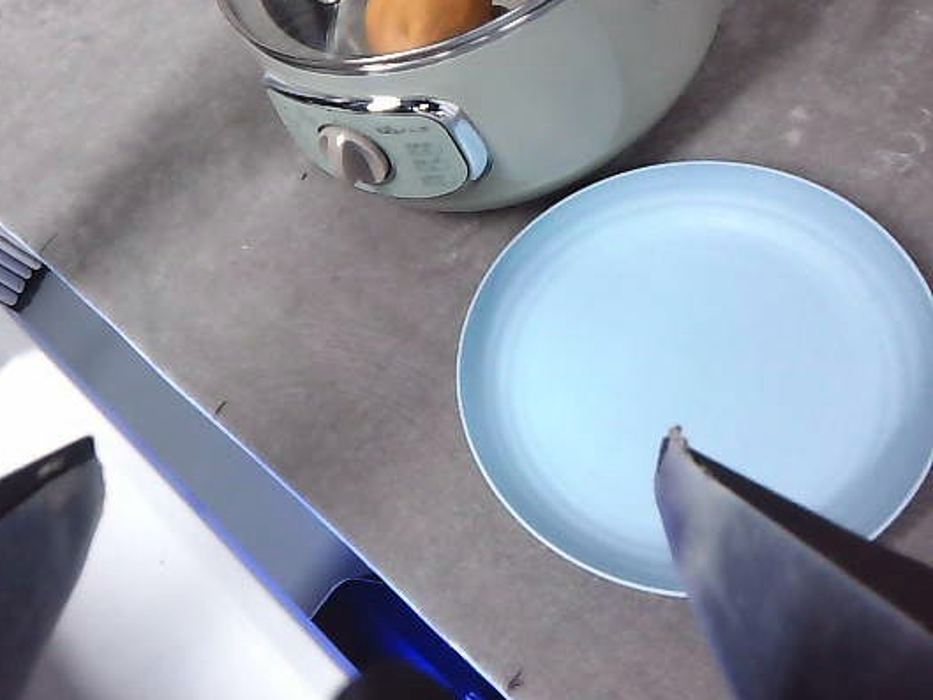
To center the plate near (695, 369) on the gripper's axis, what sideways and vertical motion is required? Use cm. Right 14.3cm, then down 8.7cm
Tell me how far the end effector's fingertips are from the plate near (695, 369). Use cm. Approx. 27.1cm
